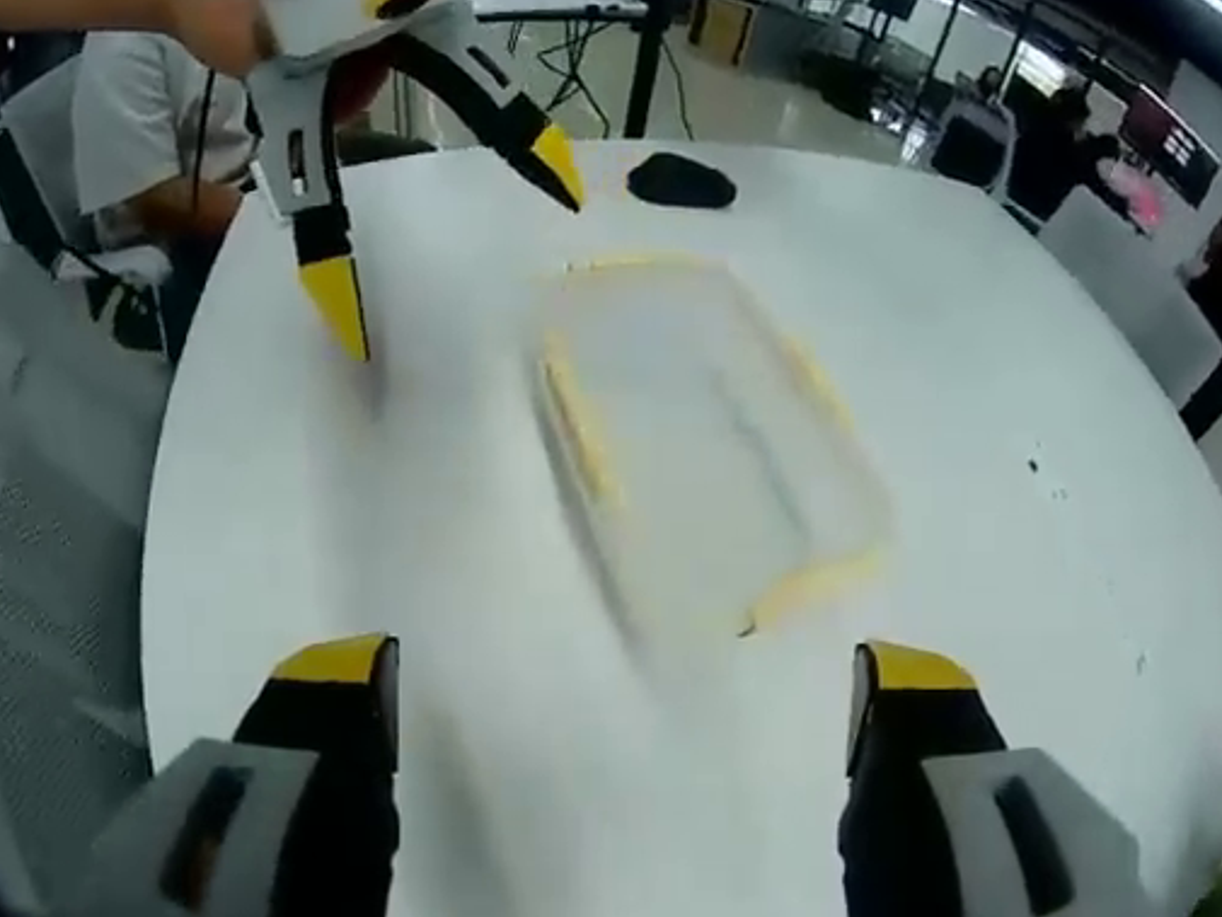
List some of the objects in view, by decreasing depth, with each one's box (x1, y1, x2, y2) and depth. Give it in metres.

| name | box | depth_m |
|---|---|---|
| gray chair | [927, 97, 1016, 201] | 2.692 |
| black computer mouse | [627, 152, 736, 210] | 0.436 |
| clear plastic container | [540, 256, 893, 644] | 0.262 |

